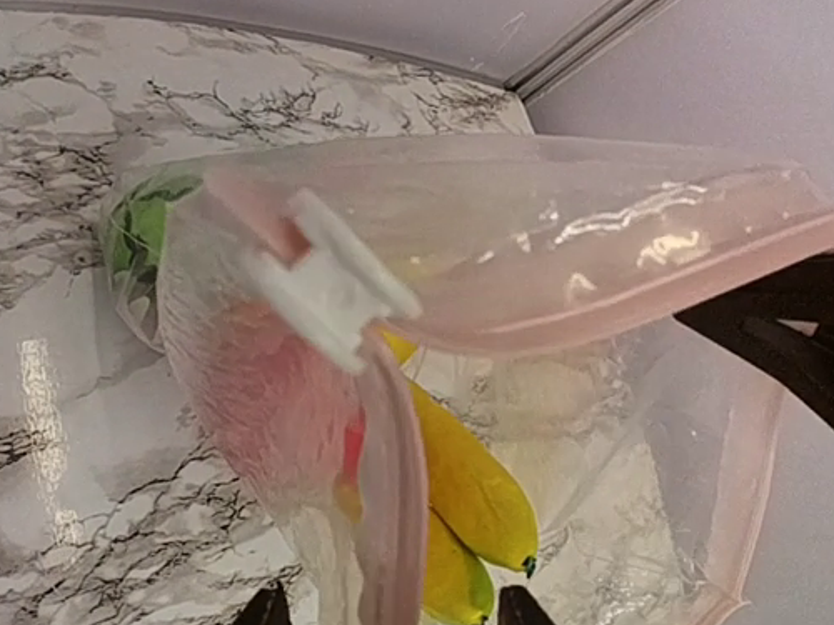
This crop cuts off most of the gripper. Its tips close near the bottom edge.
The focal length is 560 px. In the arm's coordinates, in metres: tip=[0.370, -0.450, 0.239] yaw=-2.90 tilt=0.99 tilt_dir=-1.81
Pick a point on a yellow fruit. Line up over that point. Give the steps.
Yellow fruit: at (474, 494)
Spot straight below the gripper: (147, 561)
Error right in the image ≈ 0.085 m
Error up in the image ≈ 0.033 m
Image right, in the arm's axes = (cos(yaw), sin(yaw)) = (cos(-2.90), sin(-2.90)) = (-0.971, -0.239)
Image up, in the arm's axes = (-sin(yaw), cos(yaw)) = (0.239, -0.971)
Move = error right × image right + error up × image up = 0.085 × (-0.971, -0.239) + 0.033 × (0.239, -0.971) = (-0.075, -0.052) m
New position = tip + move = (0.370, -0.450) + (-0.075, -0.052) = (0.295, -0.502) m
Length of the move = √((-0.075)² + (-0.052)²) = 0.091 m
Lined up already (within 0.02 m)? 0.091 ≥ 0.02, so no
